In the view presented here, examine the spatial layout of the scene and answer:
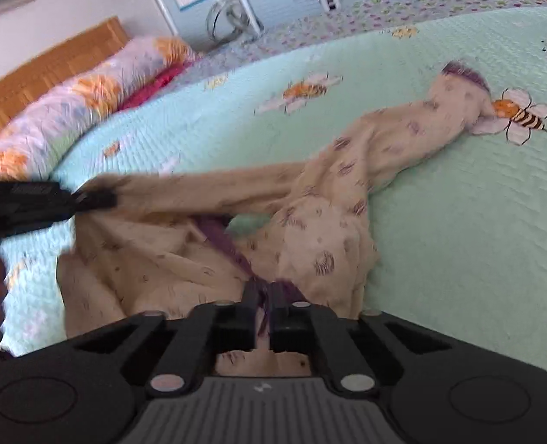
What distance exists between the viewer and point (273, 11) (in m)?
2.141

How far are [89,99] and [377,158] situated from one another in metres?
1.177

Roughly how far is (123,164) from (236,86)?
353mm

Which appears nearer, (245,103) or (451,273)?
(451,273)

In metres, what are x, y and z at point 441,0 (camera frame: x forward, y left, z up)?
(0.887, -0.647, 0.831)

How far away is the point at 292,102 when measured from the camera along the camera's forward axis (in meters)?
0.555

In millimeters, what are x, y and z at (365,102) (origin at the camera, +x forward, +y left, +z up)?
(452, -139, 179)

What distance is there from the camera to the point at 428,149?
10.93 inches

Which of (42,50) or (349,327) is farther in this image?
(42,50)

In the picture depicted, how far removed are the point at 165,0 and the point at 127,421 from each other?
3.006 m

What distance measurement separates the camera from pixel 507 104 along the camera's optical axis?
1.030ft

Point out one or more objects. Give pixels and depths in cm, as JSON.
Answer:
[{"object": "purple cuff", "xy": [465, 73], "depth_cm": 31.5}, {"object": "printed bee", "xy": [519, 115], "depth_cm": 28.8}, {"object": "wooden headboard", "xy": [29, 89], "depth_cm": 113.1}, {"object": "bedspread", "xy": [480, 210], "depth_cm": 23.0}]

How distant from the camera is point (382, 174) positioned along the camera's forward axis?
269mm

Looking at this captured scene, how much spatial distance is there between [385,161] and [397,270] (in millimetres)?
96

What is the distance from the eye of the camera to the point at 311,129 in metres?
0.447

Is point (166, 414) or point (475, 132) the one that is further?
point (475, 132)

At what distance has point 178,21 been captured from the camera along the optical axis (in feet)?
7.602

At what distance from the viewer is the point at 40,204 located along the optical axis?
0.182 meters
